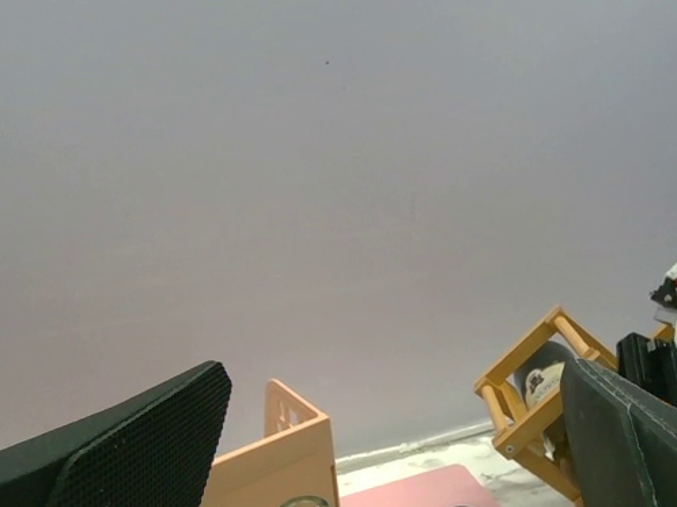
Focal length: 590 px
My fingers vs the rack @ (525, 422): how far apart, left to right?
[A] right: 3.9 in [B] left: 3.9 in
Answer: [A]
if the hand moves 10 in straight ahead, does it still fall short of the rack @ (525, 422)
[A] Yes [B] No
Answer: [B]
